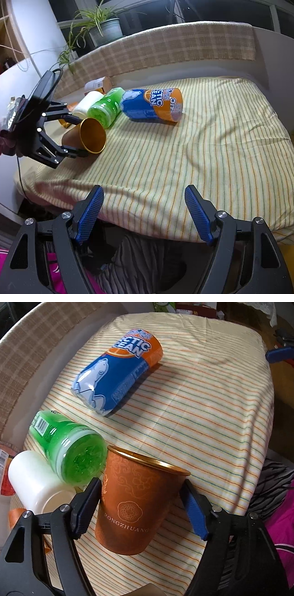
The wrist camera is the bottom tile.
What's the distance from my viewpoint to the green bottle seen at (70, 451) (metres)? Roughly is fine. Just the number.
0.11
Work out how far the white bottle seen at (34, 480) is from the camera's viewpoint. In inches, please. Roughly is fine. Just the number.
5
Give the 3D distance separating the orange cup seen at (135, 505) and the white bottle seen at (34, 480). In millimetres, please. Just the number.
121
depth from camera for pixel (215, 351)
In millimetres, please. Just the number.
168
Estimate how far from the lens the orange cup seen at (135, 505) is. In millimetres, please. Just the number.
84
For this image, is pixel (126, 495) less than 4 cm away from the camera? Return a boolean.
false
